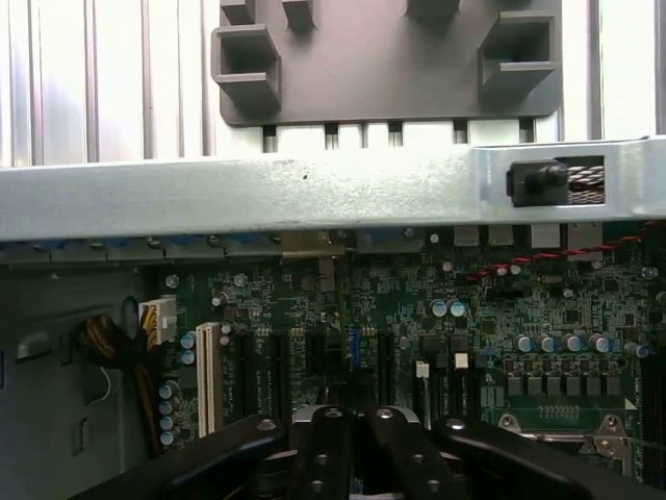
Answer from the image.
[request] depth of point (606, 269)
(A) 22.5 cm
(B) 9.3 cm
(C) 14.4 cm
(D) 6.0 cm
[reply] A
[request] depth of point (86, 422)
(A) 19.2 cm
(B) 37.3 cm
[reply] A
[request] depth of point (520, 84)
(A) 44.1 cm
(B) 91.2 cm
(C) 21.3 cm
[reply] C
